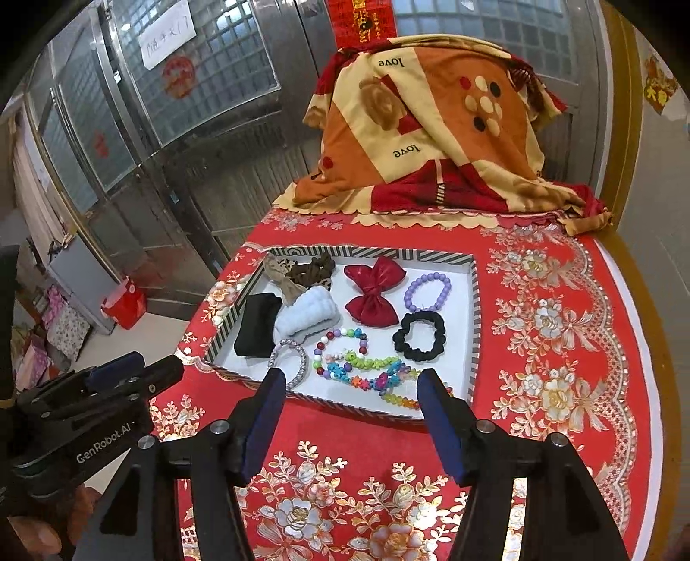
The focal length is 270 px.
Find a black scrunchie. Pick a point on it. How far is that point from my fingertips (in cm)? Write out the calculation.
Where the fingertips would meet: at (350, 379), depth: about 12.9 cm
Black scrunchie: at (418, 355), depth: about 28.9 cm
Forward = object depth - fingertip depth = 28.9 - 12.9 = 16.0 cm
Right of the fingertips: about 7.8 cm
Down from the fingertips: about 1.9 cm
Straight-line distance = sqrt(forward^2 + right^2 + down^2) = sqrt(16.0^2 + 7.8^2 + 1.9^2) = 17.9 cm
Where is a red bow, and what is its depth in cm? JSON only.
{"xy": [372, 310], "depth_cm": 33.6}
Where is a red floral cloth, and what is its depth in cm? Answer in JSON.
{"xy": [341, 487], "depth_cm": 22.4}
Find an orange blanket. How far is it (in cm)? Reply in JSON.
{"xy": [427, 123], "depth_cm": 44.3}
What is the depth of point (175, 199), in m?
0.997
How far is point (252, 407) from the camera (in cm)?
9.2
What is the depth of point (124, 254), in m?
1.555
